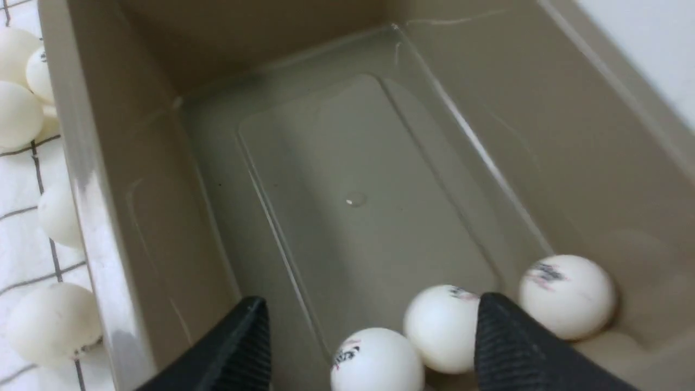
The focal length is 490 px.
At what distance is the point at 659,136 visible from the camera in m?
0.192

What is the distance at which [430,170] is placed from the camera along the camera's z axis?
0.292 metres

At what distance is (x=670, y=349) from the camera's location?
0.160 metres

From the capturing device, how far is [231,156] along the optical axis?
0.300 m

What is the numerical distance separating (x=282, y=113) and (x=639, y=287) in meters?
0.219

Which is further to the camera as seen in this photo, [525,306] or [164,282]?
[525,306]

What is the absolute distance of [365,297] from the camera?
25.7 centimetres

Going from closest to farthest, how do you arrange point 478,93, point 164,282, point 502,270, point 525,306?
1. point 164,282
2. point 525,306
3. point 502,270
4. point 478,93

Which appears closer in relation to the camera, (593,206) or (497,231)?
(593,206)

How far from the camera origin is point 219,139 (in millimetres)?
306

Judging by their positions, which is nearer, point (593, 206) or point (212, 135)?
point (593, 206)

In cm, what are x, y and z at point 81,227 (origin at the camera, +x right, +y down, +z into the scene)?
(-10.1, 0.9, 18.2)

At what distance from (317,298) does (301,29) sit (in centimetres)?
17.7

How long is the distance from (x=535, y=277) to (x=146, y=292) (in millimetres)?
168

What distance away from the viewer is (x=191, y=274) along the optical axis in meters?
0.221

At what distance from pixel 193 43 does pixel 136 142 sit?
0.095m

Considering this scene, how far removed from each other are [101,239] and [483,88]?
0.209m

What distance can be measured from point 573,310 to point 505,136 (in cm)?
10.5

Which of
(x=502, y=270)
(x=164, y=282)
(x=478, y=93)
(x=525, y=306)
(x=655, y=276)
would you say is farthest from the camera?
(x=478, y=93)

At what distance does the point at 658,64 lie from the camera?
201 millimetres

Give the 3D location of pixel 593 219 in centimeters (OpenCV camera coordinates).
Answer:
(11.3, 0.7, 23.9)

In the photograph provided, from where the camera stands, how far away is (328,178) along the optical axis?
29.1 centimetres

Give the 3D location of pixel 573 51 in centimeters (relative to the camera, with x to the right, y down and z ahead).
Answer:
(9.3, -6.6, 21.4)
